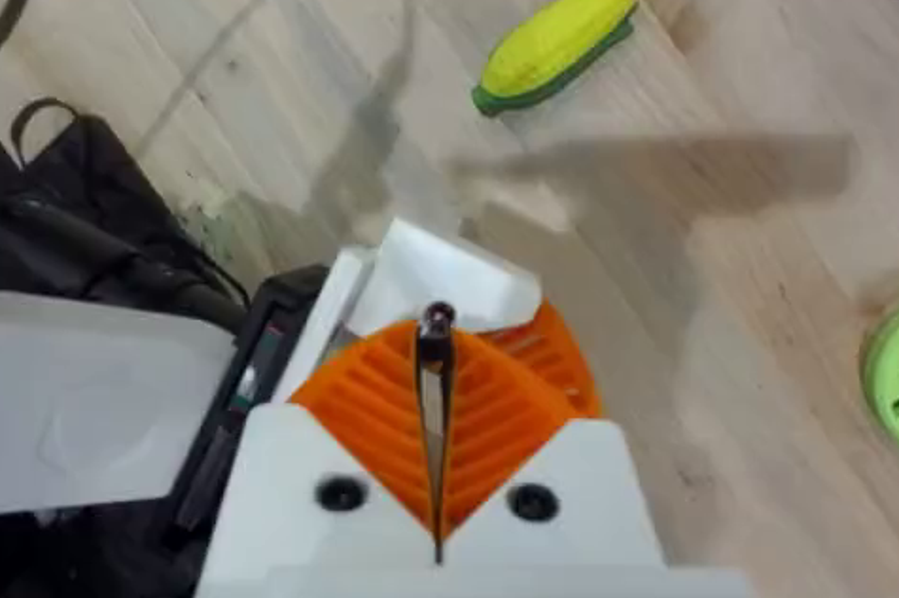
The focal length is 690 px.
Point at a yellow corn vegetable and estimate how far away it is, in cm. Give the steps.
Location: (559, 40)
Edge pixels: (533, 15), (577, 77)
Apparent size = sqrt((577 - 533)^2 + (77 - 15)^2) = 76 px
Physical size ≈ 3.7 cm
Depth = focal length * physical size / apparent size = 690 * 3.7 / 76 = 33.6 cm
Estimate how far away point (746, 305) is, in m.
0.364
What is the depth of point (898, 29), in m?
0.323
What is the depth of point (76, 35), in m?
0.414
